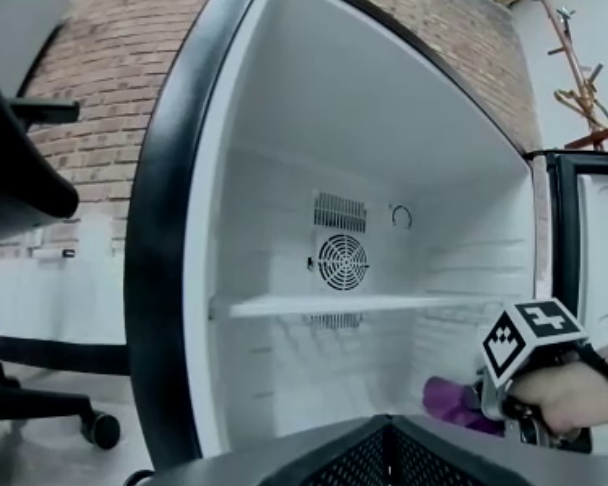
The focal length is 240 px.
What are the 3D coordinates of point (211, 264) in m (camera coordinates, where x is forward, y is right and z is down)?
(0.108, -0.039, 0.008)

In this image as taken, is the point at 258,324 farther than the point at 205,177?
Yes

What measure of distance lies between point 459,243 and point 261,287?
0.316m

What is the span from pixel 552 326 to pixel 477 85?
4.702 ft

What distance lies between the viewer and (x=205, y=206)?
0.099 metres

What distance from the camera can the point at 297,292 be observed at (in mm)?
334

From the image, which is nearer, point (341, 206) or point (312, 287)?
point (312, 287)

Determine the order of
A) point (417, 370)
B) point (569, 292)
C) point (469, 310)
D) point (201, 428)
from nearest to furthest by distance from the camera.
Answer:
point (201, 428) < point (569, 292) < point (469, 310) < point (417, 370)

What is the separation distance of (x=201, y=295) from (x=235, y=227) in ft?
0.755

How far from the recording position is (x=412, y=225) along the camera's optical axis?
0.434 metres

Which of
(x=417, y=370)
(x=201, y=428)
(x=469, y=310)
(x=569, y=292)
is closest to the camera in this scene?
(x=201, y=428)

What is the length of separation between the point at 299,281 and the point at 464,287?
10.40 inches

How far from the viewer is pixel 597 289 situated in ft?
0.544

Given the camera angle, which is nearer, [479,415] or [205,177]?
[205,177]

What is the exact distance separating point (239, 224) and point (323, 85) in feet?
0.592

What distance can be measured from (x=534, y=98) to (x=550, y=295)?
177.3cm

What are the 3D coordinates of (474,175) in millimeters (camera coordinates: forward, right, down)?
(323, 252, -119)

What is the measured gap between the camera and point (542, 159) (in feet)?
0.824

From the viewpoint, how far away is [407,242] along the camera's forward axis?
42.5cm

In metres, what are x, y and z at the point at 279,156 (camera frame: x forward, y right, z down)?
(0.345, -0.035, -0.116)

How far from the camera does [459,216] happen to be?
360 mm

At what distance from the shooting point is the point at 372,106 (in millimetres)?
238

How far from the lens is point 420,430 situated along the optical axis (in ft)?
0.226
